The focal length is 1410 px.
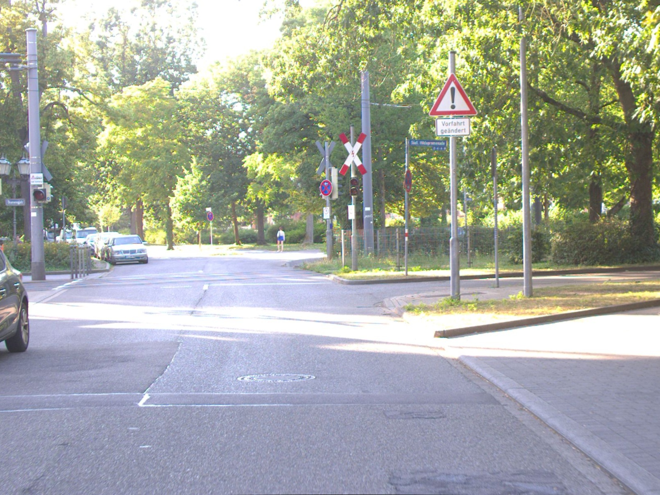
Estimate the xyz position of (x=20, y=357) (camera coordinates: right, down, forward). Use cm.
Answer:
(-372, 132, 1697)

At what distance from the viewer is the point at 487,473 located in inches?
345

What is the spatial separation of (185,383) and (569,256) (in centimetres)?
2613

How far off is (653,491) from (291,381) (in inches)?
252

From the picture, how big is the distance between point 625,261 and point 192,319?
16.4 meters

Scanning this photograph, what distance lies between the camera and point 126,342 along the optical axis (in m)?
19.0

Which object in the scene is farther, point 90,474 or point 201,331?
point 201,331

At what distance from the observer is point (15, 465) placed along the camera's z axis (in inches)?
362

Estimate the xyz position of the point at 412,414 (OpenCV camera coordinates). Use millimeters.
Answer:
(673, 1354, 11518)

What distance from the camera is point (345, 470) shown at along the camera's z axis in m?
8.91

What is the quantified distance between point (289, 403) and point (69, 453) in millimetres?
2927

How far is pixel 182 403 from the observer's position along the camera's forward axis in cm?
1203

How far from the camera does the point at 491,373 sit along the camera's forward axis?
47.7 ft

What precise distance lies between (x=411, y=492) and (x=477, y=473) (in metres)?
0.74

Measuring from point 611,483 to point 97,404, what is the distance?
5.15 meters

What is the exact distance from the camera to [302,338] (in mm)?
19396

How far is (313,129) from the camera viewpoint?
202ft

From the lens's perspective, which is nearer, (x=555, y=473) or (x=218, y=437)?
(x=555, y=473)

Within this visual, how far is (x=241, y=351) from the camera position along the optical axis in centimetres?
1748

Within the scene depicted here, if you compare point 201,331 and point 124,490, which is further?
point 201,331

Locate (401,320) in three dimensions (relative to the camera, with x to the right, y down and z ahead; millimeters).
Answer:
(1148, 1170, 22691)

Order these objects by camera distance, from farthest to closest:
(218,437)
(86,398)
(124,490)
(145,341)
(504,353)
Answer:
1. (145,341)
2. (504,353)
3. (86,398)
4. (218,437)
5. (124,490)

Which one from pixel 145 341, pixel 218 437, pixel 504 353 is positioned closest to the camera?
pixel 218 437
